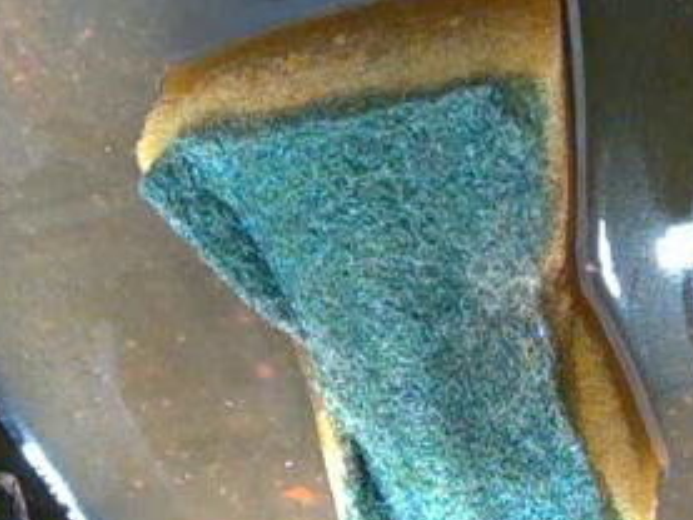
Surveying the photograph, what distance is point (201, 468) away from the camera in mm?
165

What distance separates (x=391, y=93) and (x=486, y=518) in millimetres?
66

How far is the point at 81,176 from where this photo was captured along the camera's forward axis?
0.130 meters

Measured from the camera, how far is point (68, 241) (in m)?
0.137

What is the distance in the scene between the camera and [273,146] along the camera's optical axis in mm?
92

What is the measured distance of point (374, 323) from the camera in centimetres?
10.3

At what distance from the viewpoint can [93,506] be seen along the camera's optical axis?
177mm

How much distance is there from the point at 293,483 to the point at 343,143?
0.307 feet

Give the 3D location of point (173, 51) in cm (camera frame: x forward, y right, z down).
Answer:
(11.5, -2.4, -3.0)

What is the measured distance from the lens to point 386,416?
0.111m

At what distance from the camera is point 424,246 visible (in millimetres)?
96

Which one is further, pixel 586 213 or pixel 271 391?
pixel 271 391

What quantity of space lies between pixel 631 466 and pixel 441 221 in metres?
0.055

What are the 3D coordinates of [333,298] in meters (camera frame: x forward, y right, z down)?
(0.102, -0.001, 0.005)

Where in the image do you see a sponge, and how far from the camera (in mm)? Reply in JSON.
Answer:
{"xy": [419, 301], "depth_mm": 100}

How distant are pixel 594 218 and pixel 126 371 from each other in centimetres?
8.8

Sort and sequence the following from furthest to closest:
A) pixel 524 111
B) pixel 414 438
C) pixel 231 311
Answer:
pixel 231 311 → pixel 414 438 → pixel 524 111

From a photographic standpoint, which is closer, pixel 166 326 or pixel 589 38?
pixel 589 38
